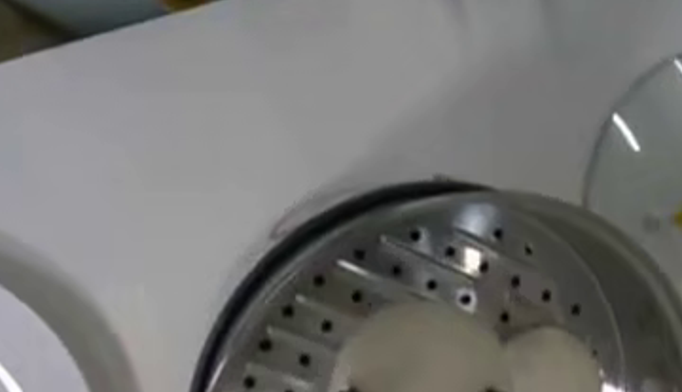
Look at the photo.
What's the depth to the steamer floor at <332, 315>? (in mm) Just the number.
361
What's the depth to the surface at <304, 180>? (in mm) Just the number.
498
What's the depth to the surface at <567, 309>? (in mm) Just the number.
395
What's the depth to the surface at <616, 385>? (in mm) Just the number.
405
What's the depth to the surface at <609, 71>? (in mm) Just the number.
553
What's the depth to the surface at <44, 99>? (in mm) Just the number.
459
